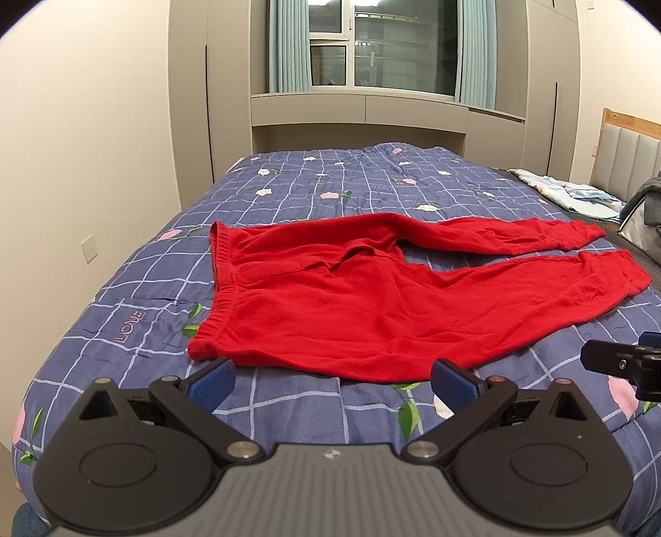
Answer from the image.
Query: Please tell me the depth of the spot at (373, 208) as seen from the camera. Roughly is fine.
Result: roughly 61 centimeters
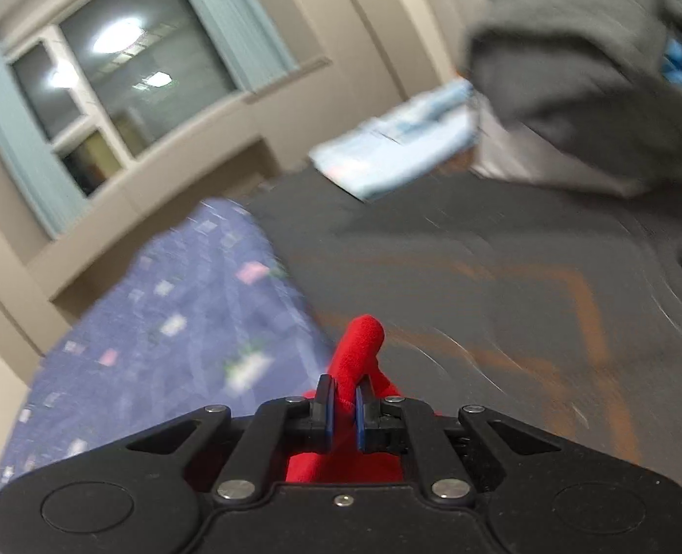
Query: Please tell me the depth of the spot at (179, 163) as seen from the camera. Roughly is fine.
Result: roughly 149 centimeters
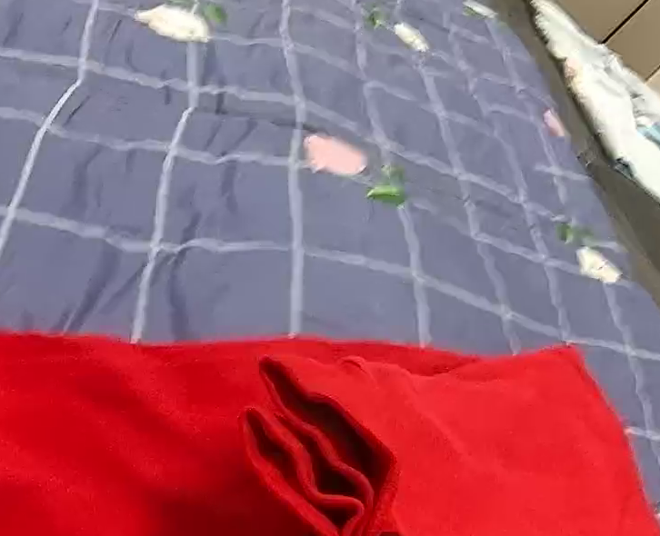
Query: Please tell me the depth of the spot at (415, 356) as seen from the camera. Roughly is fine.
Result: roughly 28 centimeters
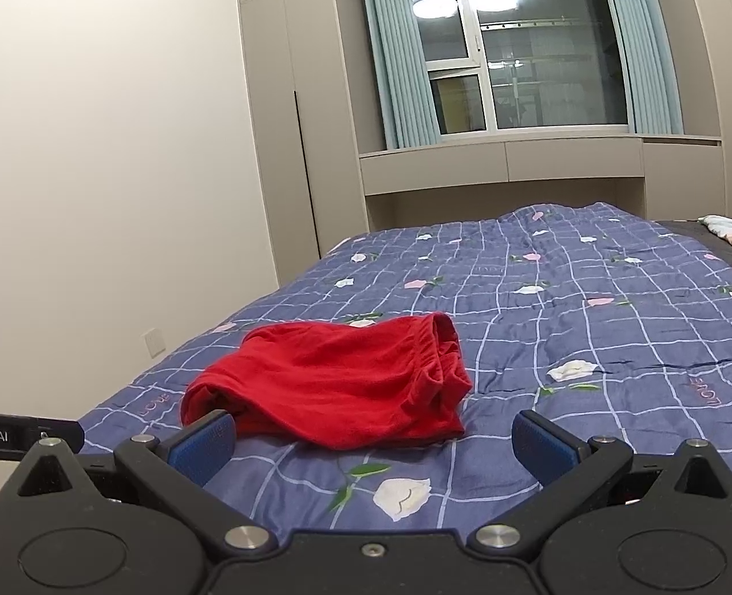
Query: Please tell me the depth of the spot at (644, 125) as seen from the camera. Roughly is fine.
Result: roughly 188 centimeters
